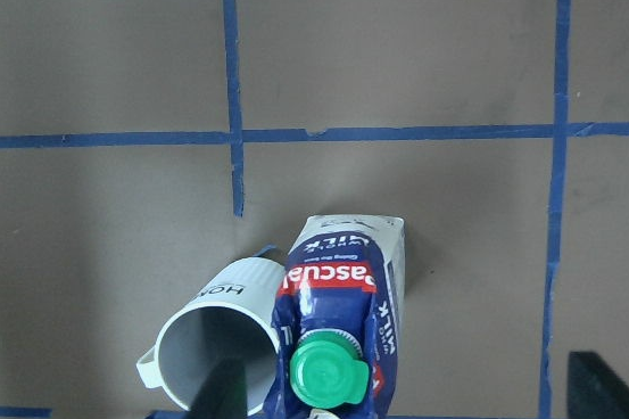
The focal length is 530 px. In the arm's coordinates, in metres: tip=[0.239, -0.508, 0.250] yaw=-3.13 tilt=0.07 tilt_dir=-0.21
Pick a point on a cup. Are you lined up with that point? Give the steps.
Cup: at (223, 322)
Where the gripper would land: (402, 218)
Error right in the picture ≈ -0.143 m
Error up in the picture ≈ -0.080 m
Picture right, in the arm's axes = (cos(yaw), sin(yaw)) = (cos(-3.13), sin(-3.13)) = (-1.000, -0.012)
Picture up, in the arm's axes = (-sin(yaw), cos(yaw)) = (0.012, -1.000)
Move = error right × picture right + error up × picture up = -0.143 × (-1.000, -0.012) + (-0.080) × (0.012, -1.000) = (0.142, 0.082) m
Target = tip + move = (0.239, -0.508) + (0.142, 0.082) = (0.381, -0.426) m
Distance to move = √(0.142² + 0.082²) = 0.164 m
Lined up (within 0.02 m)? 0.164 ≥ 0.02, so no
